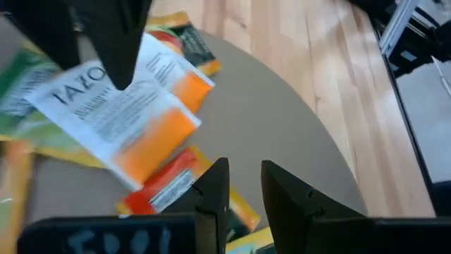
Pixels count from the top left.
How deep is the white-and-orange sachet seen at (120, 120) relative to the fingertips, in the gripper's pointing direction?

Approx. 4.4 cm.

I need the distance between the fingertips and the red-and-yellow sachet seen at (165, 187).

Approx. 6.3 cm.

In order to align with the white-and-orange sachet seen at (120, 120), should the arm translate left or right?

Left.

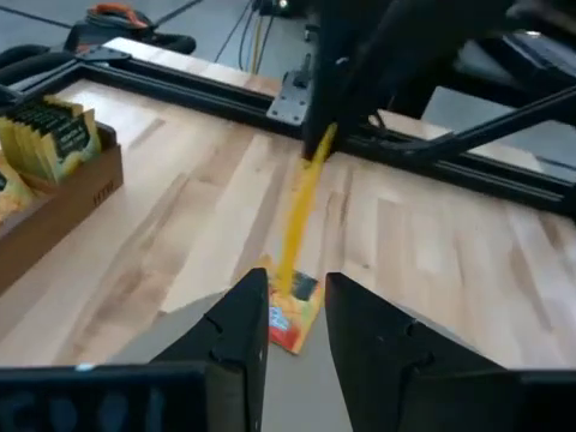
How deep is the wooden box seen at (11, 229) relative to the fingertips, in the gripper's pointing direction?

Approx. 17.0 cm.

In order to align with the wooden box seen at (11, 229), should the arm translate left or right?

Left.

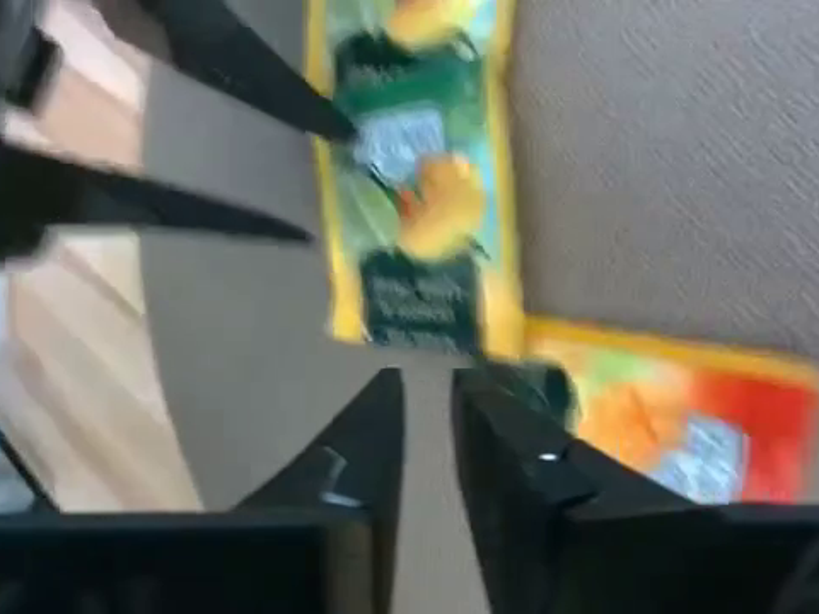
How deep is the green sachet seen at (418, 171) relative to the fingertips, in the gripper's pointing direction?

Approx. 5.7 cm.

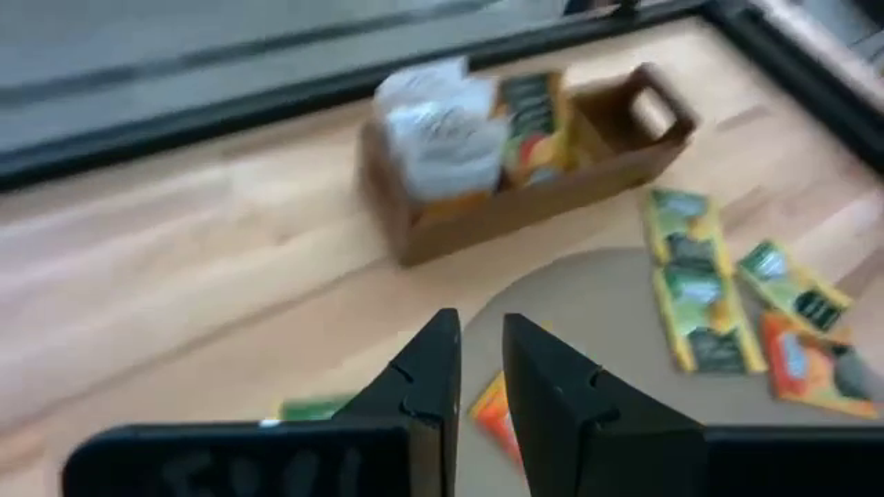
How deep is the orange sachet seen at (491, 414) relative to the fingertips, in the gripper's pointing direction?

Approx. 11.4 cm.

